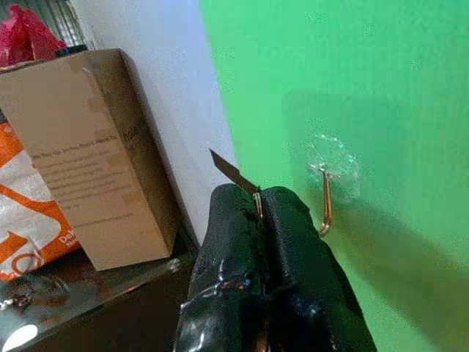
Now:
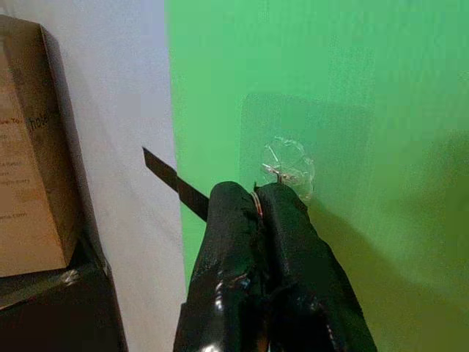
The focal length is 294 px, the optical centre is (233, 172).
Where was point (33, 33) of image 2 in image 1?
[115, 57]
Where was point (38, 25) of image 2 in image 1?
[118, 49]
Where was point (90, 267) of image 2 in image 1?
[189, 255]
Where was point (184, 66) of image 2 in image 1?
[228, 71]
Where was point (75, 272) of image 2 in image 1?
[177, 260]
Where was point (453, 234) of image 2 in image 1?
out of view
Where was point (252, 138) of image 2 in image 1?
[296, 137]
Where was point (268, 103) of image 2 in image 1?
[304, 101]
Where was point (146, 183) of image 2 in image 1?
[219, 181]
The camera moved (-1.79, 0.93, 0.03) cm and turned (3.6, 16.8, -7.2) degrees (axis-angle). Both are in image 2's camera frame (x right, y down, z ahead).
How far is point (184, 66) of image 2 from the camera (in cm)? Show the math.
Same point in image 1: (228, 71)
Lens distortion: small
With the camera's turn undone = (228, 71) rotated by (-3.6, -16.8, 7.2) degrees = (152, 82)
Disparity in x = 152 - 184 = -32 px
Pixels from centre = 152 - 233 = -81 px
Depth = (focal length * move right - pixels from centre * move ahead) / disparity = (294 * (-1.79) - (-81) * 0.03) / (-32) = (-526.26 - (-2.43)) / (-32) = -523.83 / (-32) = 16.4 cm
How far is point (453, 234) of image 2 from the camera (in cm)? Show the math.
Same point in image 1: out of view, so can't triangulate
Depth ~ 7.6 cm
